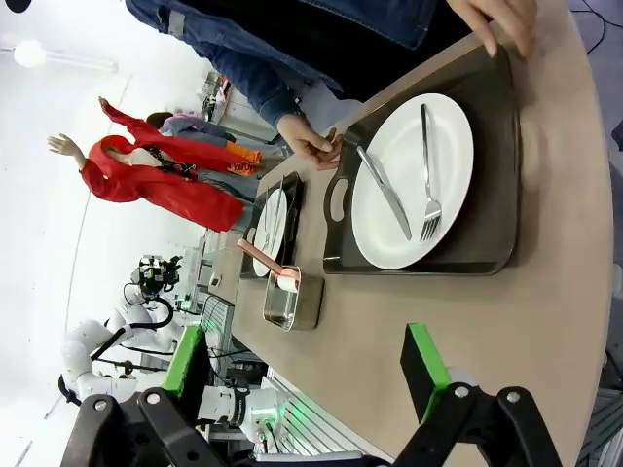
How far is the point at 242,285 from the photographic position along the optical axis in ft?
4.003

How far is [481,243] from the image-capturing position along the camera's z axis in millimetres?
363

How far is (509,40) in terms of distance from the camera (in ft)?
1.170

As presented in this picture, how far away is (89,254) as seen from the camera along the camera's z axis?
3.988m

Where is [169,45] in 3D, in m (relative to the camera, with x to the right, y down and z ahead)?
(-1.992, -2.698, 4.108)

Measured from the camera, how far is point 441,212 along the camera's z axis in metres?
0.430

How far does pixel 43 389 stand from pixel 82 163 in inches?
156.09

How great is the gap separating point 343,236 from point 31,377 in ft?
16.115

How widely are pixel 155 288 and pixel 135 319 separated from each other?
0.154 m

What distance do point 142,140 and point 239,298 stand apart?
3.907 ft

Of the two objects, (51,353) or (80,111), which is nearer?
(51,353)

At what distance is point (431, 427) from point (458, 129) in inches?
16.43

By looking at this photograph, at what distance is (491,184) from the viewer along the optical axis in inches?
14.33

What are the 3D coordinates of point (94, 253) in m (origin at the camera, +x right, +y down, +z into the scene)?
(-2.878, 0.192, 4.036)

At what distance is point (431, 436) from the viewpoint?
84mm

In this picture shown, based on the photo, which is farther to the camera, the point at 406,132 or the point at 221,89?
the point at 221,89

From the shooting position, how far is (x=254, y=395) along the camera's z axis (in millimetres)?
1050

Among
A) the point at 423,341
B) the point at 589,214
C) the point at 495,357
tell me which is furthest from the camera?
the point at 495,357

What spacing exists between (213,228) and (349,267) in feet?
4.589

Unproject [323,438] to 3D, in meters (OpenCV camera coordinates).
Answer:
(0.027, 0.508, 0.799)

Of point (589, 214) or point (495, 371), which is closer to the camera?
point (589, 214)

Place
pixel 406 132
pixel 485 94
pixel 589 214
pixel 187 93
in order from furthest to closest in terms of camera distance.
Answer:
1. pixel 187 93
2. pixel 406 132
3. pixel 485 94
4. pixel 589 214

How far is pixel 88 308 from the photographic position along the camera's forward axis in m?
3.911
